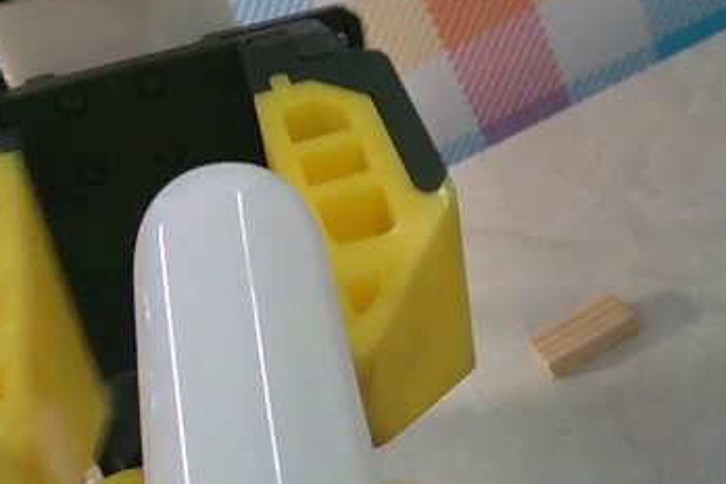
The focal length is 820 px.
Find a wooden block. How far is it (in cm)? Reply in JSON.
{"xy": [570, 343], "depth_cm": 49.3}
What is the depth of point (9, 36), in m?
0.171
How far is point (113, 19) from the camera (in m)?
0.172
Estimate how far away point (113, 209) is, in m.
0.169
